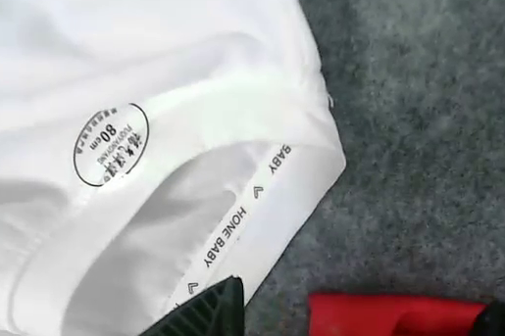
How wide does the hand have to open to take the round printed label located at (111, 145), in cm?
About 3.2 cm.
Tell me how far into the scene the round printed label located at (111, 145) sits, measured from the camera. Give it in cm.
Its depth is about 16.4 cm.
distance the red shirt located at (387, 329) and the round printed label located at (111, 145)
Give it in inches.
Just about 5.0 in.
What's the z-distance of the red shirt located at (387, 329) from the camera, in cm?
I'd estimate 17.5 cm.
